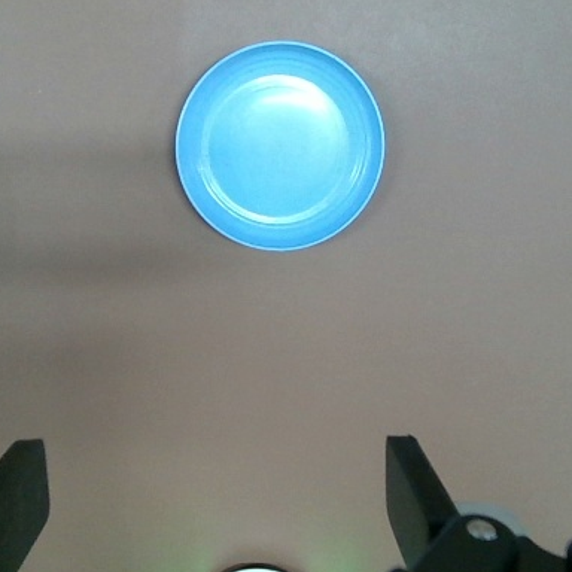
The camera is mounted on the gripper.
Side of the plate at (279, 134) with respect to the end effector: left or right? I'm going with right.
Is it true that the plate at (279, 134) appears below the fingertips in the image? No.
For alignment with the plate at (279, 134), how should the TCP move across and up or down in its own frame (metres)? It's 0.038 m right and 0.113 m up.
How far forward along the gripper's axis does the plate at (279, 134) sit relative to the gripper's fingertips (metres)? The plate at (279, 134): 0.411 m.
